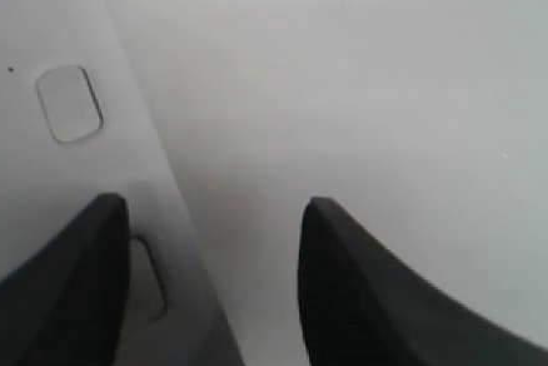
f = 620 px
Sliding the switch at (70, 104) straight sideways out of the frame, which way is the longer trip, right or left? -> right
If an object at the centre and the switch were listed from right to left, would the switch be listed after or before the centre object? -> after
